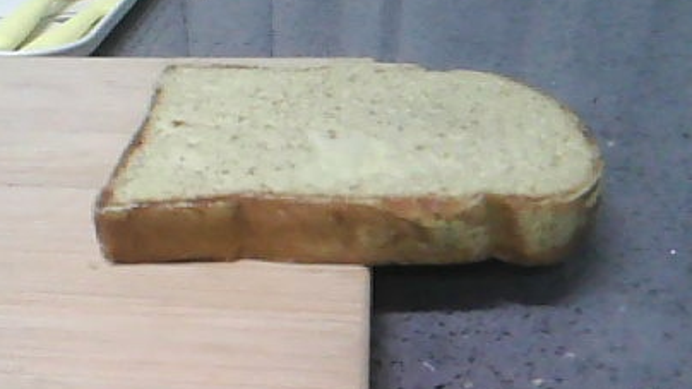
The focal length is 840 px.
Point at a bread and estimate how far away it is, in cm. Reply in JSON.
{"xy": [351, 160], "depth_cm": 24.7}
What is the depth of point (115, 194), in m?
0.233
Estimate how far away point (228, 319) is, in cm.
21.4
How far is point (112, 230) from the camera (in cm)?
23.0
